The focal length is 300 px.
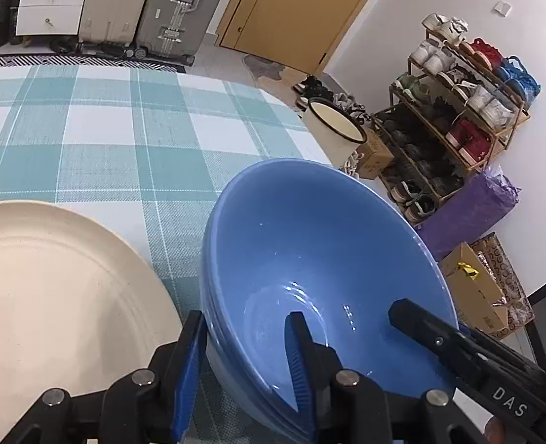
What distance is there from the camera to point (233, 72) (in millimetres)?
1857

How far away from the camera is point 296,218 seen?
20.6 cm

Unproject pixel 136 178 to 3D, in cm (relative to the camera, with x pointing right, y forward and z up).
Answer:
(-12.7, 26.1, 4.3)

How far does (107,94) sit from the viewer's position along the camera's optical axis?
32.0cm

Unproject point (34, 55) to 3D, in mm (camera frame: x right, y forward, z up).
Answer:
(-1265, 1075, 961)

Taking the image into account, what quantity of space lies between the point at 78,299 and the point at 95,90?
28.4 centimetres

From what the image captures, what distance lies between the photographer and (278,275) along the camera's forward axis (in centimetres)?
20.4

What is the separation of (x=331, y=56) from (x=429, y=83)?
120.9 cm

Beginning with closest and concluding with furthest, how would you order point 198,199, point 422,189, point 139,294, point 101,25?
point 139,294, point 198,199, point 101,25, point 422,189

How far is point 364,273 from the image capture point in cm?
22.2

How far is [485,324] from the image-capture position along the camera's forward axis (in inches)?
37.17

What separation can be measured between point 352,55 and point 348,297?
9.372 feet

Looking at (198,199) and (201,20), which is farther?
(201,20)

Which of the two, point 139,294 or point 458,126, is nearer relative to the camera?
point 139,294

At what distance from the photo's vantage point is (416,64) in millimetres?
1572

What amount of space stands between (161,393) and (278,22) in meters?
2.690

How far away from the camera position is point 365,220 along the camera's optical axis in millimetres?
223

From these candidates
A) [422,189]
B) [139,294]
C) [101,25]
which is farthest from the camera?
[422,189]

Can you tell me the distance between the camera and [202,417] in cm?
16.7

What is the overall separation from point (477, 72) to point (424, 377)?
1.946 metres

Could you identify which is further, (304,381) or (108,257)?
(108,257)

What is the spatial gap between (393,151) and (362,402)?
1.960m

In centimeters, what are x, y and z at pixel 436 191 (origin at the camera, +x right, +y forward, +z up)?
(92.5, 152.5, 18.1)
